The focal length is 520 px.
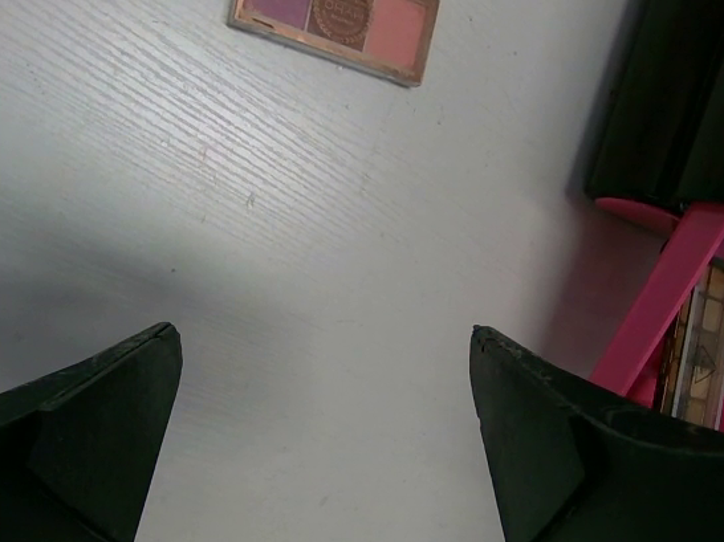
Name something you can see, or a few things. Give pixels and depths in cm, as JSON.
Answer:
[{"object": "three-colour palette", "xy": [334, 0], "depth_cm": 25.8}]

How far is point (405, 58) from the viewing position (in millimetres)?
280

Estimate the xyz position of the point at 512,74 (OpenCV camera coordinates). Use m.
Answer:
(0.092, -0.120, 0.321)

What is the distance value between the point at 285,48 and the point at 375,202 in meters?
0.09

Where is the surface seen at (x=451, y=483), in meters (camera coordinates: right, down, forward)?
(0.063, 0.149, 0.366)

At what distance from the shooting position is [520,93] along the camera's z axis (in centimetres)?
32.6

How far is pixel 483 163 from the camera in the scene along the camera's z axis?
325 millimetres

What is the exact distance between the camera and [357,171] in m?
0.29

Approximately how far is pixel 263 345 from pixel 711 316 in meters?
0.27

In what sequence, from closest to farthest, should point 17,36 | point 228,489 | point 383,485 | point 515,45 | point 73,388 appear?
point 73,388
point 17,36
point 228,489
point 515,45
point 383,485

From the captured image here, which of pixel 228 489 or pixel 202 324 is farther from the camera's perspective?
pixel 228 489

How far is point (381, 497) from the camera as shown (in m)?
0.34

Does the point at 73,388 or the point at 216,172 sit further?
the point at 216,172

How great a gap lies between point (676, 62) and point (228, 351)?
1.010 feet

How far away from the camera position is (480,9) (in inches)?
11.93

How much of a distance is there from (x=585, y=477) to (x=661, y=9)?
349 millimetres

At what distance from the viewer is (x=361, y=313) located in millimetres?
307

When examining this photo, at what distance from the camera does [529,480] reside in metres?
0.10
